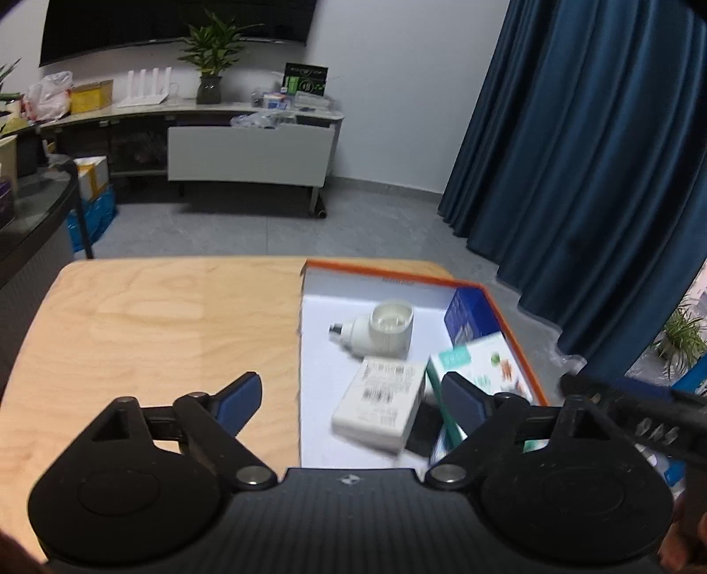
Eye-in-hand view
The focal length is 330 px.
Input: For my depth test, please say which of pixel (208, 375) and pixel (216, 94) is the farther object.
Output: Pixel (216, 94)
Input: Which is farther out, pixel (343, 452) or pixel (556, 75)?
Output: Pixel (556, 75)
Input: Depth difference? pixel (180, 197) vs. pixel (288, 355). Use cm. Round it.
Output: 96cm
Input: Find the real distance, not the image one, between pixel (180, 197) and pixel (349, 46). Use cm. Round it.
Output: 103cm
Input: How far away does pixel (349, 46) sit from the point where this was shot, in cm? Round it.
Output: 117cm
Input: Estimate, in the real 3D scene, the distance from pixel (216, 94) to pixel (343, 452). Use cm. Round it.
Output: 133cm
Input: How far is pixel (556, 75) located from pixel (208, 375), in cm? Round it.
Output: 147cm
